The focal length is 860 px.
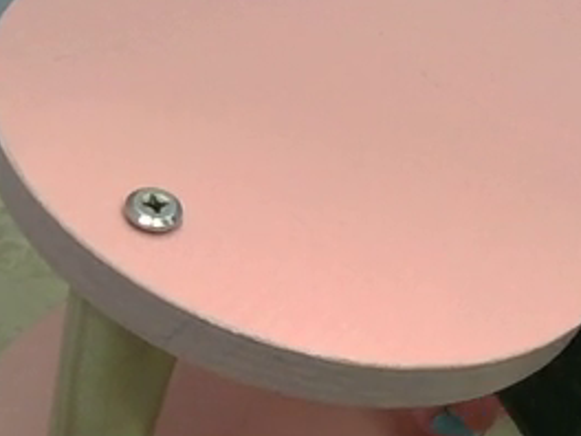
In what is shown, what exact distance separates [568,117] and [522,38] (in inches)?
1.75

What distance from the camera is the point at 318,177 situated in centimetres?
21.6

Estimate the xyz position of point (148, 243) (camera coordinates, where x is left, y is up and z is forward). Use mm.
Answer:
(30, -6, 184)

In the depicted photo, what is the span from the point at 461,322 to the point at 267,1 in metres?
0.129

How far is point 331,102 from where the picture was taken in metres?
0.242

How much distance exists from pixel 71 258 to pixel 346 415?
8.67 inches

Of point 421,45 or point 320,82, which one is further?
point 421,45

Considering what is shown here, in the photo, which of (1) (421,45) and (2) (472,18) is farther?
(2) (472,18)

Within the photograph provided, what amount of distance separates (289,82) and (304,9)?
1.66 inches

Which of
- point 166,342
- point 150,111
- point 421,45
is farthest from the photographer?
point 421,45

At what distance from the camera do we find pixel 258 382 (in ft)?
0.593

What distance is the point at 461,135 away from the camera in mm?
249

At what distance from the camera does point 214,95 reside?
0.229m

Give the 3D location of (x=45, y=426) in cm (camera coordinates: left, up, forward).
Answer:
(9.7, -8.2, 33.0)

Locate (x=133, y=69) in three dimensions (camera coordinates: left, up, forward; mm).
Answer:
(41, 38, 227)

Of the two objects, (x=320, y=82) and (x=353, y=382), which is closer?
(x=353, y=382)

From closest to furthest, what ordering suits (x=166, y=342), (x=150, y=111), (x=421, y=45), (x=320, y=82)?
(x=166, y=342) < (x=150, y=111) < (x=320, y=82) < (x=421, y=45)

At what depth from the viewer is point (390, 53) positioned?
0.891 feet

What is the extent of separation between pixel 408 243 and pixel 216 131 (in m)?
0.055

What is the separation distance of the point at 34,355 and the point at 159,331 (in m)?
0.195

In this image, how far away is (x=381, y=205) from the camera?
0.215 m

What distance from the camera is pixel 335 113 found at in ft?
0.785

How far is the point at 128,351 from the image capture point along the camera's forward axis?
19.8cm
